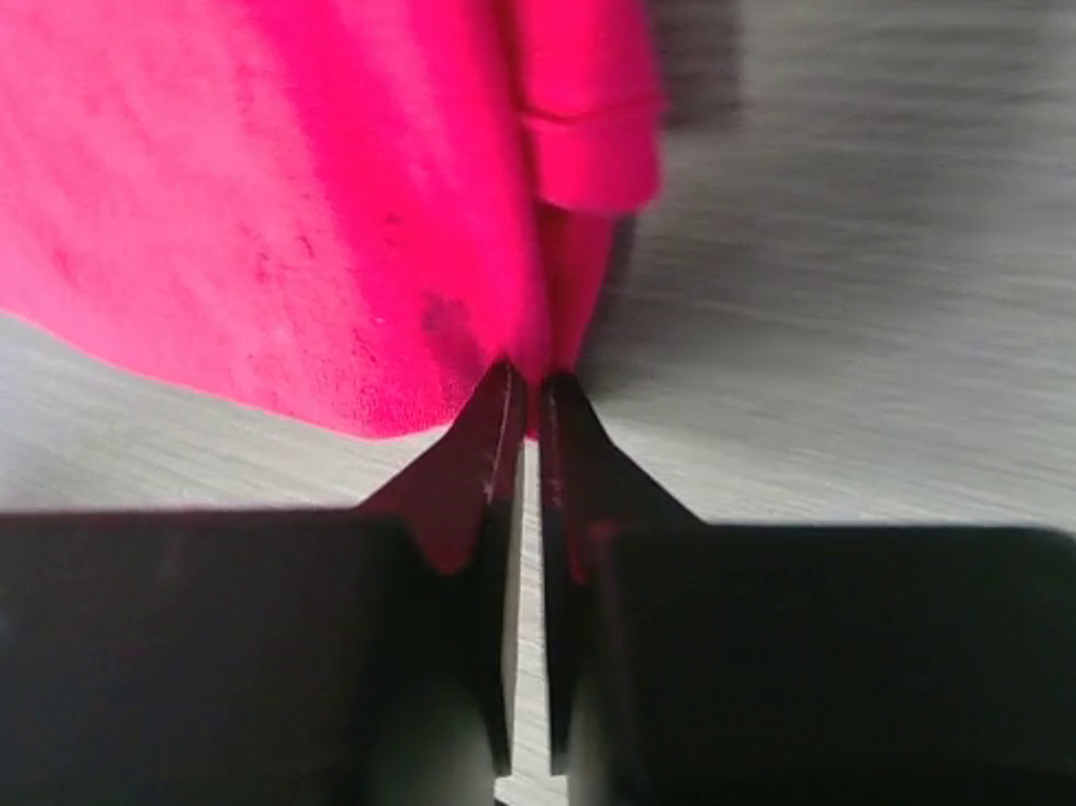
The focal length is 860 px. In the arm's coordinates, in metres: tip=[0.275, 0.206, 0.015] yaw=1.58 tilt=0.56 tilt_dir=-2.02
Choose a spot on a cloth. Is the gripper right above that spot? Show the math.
Cloth: at (282, 91)
Where the gripper would land: (544, 374)
Error right in the picture: about -0.040 m
Error up in the picture: about 0.048 m
Picture right, in the arm's axes = (cos(yaw), sin(yaw)) = (cos(1.58), sin(1.58)) = (-0.009, 1.000)
Picture up, in the arm's axes = (-sin(yaw), cos(yaw)) = (-1.000, -0.009)
Move = error right * picture right + error up * picture up = -0.040 * (-0.009, 1.000) + 0.048 * (-1.000, -0.009) = (-0.048, -0.040) m
Goal = tip + move = (0.275, 0.206) + (-0.048, -0.040) = (0.227, 0.166) m
Length of the move = sqrt((-0.048)^2 + (-0.040)^2) = 0.062 m
Lined up (within 0.02 m)? 0.062 >= 0.02, so no
